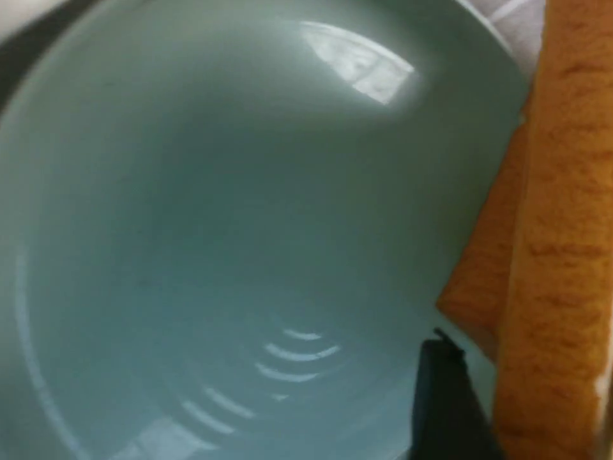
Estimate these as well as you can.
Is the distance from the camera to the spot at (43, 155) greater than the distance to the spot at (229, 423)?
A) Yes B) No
B)

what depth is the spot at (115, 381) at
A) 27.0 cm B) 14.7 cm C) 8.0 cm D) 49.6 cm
B)

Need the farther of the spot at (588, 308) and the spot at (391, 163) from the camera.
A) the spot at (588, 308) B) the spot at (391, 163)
B)

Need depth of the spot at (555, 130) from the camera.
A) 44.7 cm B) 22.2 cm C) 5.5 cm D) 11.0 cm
D)

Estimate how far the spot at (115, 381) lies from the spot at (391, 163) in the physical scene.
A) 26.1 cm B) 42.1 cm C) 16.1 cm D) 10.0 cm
D)

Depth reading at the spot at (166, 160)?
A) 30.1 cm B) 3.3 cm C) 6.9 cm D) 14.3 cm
D)

